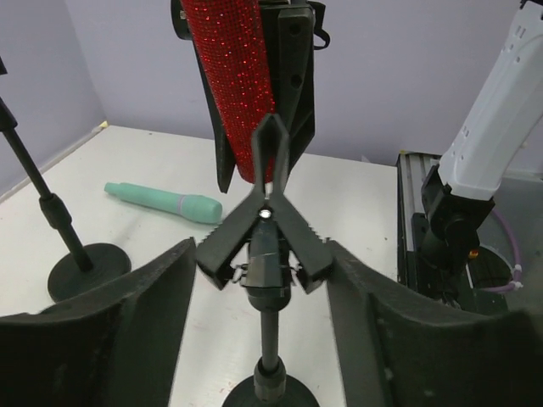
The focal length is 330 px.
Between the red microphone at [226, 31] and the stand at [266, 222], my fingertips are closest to the stand.
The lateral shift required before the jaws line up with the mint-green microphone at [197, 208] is 118 mm left.
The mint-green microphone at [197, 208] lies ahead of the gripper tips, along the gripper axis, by 266 mm.
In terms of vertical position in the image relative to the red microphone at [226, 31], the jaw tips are further down.
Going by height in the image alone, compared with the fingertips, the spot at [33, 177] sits higher.
